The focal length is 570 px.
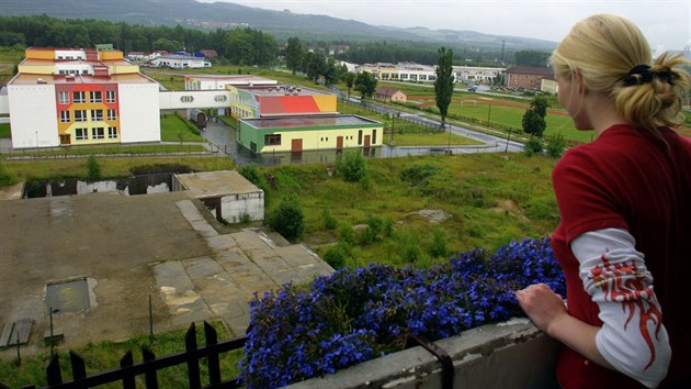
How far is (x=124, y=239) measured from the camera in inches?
450

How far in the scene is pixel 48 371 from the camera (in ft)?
7.93

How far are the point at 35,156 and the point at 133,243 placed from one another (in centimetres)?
1171

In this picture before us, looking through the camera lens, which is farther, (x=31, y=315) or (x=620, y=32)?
(x=31, y=315)

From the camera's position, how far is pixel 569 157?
1432 mm

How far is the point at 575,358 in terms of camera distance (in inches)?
66.2

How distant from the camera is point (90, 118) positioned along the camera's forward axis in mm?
23344

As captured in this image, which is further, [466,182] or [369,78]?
[369,78]

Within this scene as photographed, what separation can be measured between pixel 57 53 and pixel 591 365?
139ft

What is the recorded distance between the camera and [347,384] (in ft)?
5.70

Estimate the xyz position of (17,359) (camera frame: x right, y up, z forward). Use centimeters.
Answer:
(-386, -194, 672)

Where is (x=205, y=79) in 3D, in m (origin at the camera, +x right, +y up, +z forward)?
(-9.30, 7.62, 38.06)

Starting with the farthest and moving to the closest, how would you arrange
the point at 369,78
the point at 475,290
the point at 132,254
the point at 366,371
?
the point at 369,78 → the point at 132,254 → the point at 475,290 → the point at 366,371

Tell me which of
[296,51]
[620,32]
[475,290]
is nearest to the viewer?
[620,32]

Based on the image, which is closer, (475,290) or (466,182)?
(475,290)

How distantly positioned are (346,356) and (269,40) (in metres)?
80.8

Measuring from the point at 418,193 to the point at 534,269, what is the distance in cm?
1805

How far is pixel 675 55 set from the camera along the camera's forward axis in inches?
60.7

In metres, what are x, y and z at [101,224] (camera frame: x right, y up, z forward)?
(-5.25, -0.65, 12.32)

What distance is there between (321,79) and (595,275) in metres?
60.2

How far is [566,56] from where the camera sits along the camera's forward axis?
4.93 feet

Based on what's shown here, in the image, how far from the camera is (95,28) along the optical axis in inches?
3083

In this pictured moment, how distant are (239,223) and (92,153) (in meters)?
9.36
